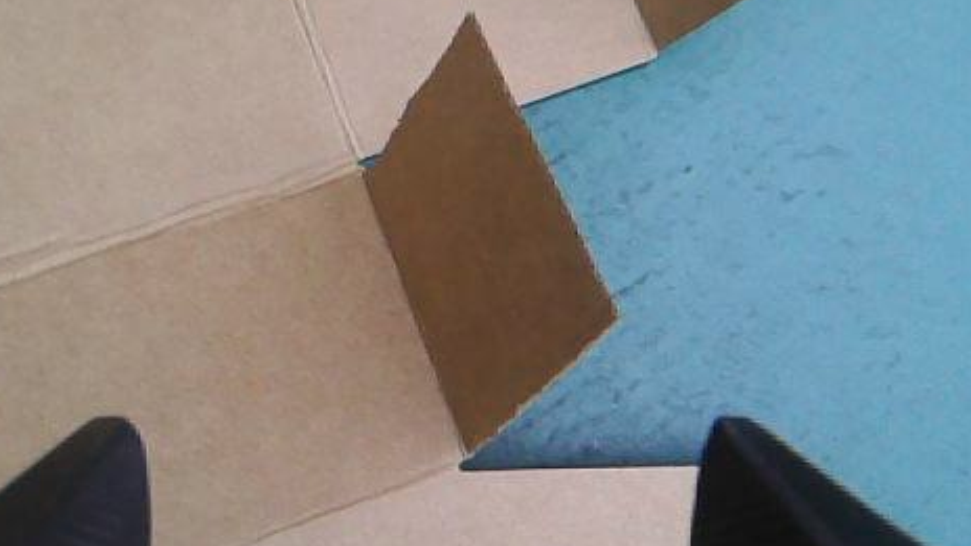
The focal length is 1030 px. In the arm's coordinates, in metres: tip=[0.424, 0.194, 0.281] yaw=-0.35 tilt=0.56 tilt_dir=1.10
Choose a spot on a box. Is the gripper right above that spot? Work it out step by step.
Box: at (57, 185)
Spot straight below the gripper: (354, 450)
Gap right in the image ≈ -0.096 m
Gap up in the image ≈ 0.079 m
Image right, in the arm's axes = (cos(yaw), sin(yaw)) = (cos(-0.35), sin(-0.35)) = (0.939, -0.343)
Image up, in the arm's axes = (-sin(yaw), cos(yaw)) = (0.343, 0.939)
Move = gap right * image right + gap up * image up = -0.096 * (0.939, -0.343) + 0.079 * (0.343, 0.939) = (-0.063, 0.107) m
New position = tip + move = (0.424, 0.194) + (-0.063, 0.107) = (0.361, 0.301) m
Length of the move = sqrt((-0.063)^2 + 0.107^2) = 0.124 m
Lined up (within 0.02 m)? 0.124 >= 0.02, so no
